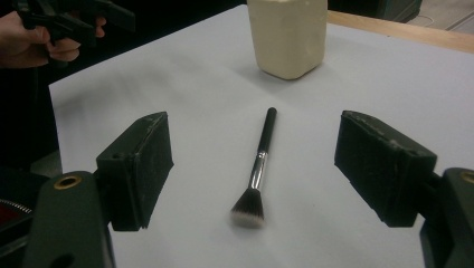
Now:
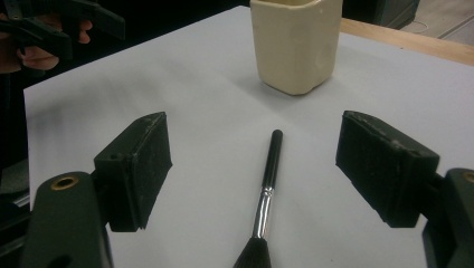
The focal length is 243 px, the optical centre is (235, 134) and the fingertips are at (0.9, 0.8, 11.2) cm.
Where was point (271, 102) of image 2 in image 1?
[267, 86]
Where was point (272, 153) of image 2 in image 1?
[266, 126]
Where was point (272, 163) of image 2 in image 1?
[266, 133]
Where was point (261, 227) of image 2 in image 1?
[255, 180]
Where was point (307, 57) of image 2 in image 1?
[298, 44]
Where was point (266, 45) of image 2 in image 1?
[261, 35]
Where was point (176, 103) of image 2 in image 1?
[183, 91]
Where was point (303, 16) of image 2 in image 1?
[292, 8]
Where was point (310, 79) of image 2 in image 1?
[302, 65]
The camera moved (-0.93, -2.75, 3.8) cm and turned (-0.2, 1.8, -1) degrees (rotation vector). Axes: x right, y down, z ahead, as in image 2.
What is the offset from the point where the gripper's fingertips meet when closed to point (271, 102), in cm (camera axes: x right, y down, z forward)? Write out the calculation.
In image 1: (267, 86)
Lens distortion: small
Without the rotation = (267, 86) rotated by (0.2, -1.8, 1) degrees = (260, 86)
Shift in y = 86 - 102 = -16 px
Pixels from centre = 86 - 134 = -48 px
Depth = (focal length × move down - pixels from centre × move ahead) / shift = (243 × (-2.75) - (-48) × 3.8) / (-16) = (-668.25 - (-182.4)) / (-16) = -485.85 / (-16) = 30.4 cm
Right of the camera = (x - centre x) × depth / focal length = (271 - 235) × 30.4 / 243 = 4.5 cm
Down from the camera = (y - centre y) × depth / focal length = (102 - 134) × 30.4 / 243 = -4.0 cm
From the fingertips = (right, down, depth) - fingertips = (4.5, -4.0, 30.4) - (0.9, 0.8, 11.2) = (3.6, -4.8, 19.2) cm
If I closed now, would that point be between the fingertips? no
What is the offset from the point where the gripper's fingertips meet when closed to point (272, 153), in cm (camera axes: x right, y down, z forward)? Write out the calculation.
In image 1: (266, 126)
Lens distortion: small
Without the rotation = (266, 126) rotated by (0.2, -1.8, 1) degrees = (258, 126)
Shift in y = 126 - 153 = -27 px
Pixels from centre = 126 - 134 = -8 px
Depth = (focal length × move down - pixels from centre × move ahead) / shift = (243 × (-2.75) - (-8) × 3.8) / (-27) = (-668.25 - (-30.4)) / (-27) = -637.85 / (-27) = 23.6 cm
Right of the camera = (x - centre x) × depth / focal length = (272 - 235) × 23.6 / 243 = 3.6 cm
Down from the camera = (y - centre y) × depth / focal length = (153 - 134) × 23.6 / 243 = 1.8 cm
From the fingertips = (right, down, depth) - fingertips = (3.6, 1.8, 23.6) - (0.9, 0.8, 11.2) = (2.7, 1.0, 12.4) cm
If I closed now, would that point be between the fingertips? no
